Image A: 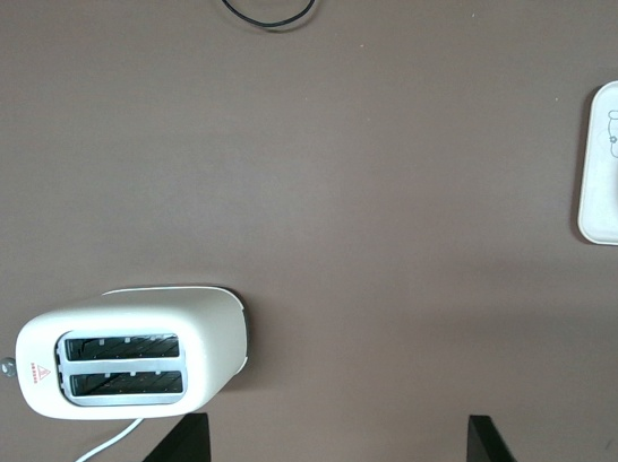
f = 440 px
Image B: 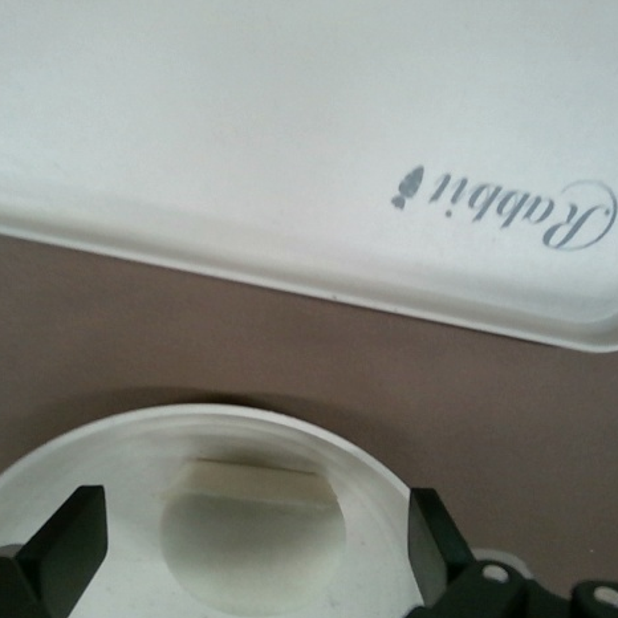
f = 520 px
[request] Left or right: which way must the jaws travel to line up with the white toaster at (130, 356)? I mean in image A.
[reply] Left, that's it.
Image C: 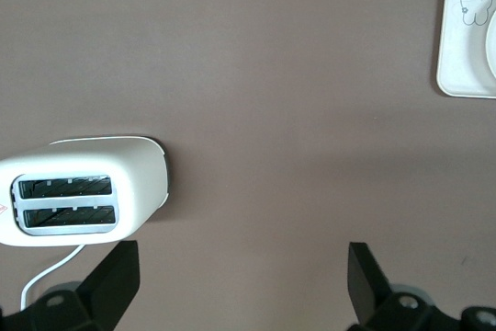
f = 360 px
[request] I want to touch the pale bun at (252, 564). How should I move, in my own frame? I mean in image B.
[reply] Go 0.2 centimeters left, 2.2 centimeters down and 1.1 centimeters forward.
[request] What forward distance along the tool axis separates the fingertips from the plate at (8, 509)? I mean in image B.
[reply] About 1.3 centimeters along the axis.
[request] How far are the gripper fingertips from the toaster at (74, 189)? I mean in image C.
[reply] About 44.4 centimeters straight-line.
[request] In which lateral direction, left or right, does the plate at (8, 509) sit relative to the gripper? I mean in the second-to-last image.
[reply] Left!
